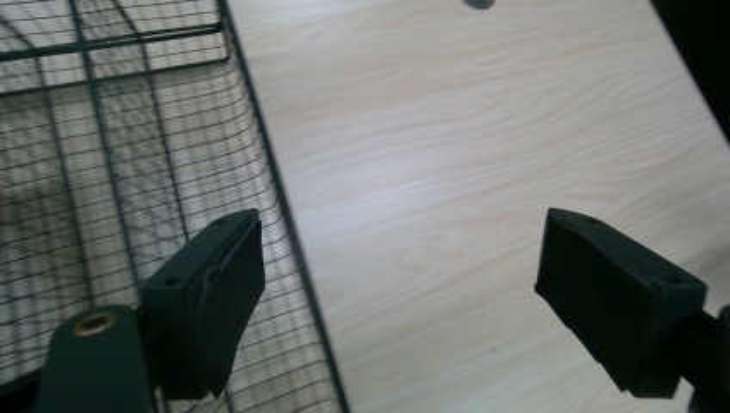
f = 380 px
Point (x=167, y=157) appears at a camera distance of 12.3 inches.
Point (x=47, y=184) lies at roughly 11.4 inches from the camera.
Point (x=525, y=350) lies at roughly 13.2 inches from the camera.
